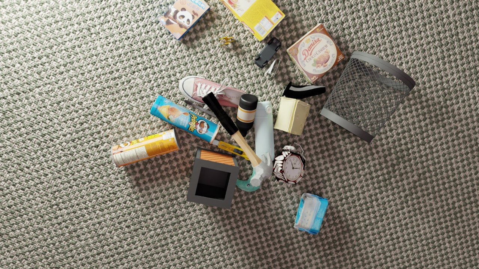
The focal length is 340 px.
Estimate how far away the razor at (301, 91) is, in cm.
118.4
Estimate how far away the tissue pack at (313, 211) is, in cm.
125.1
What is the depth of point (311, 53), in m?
1.15
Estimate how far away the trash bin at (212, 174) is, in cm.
114.2
